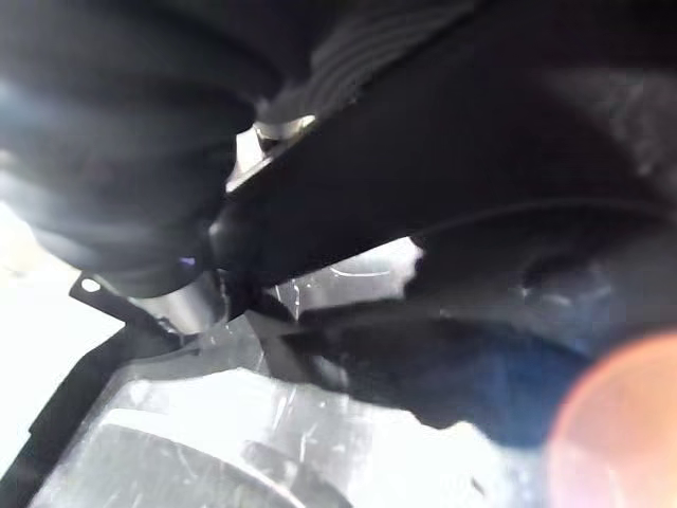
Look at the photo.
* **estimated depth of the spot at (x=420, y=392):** 11.6 cm
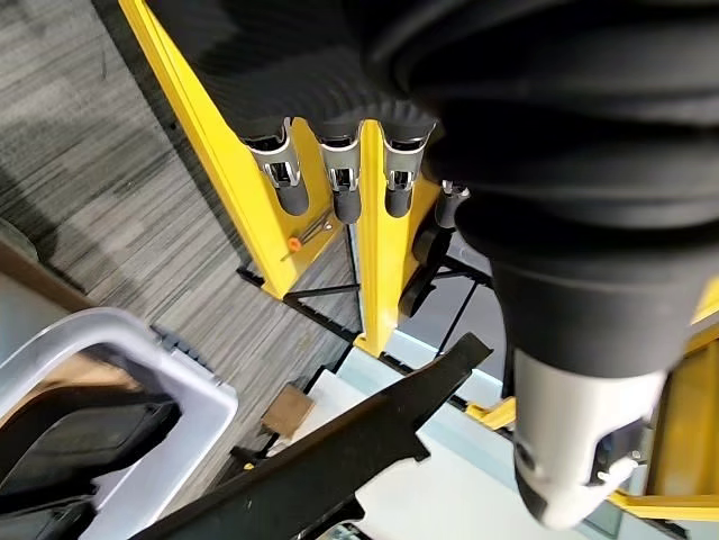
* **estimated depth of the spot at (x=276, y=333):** 174.1 cm
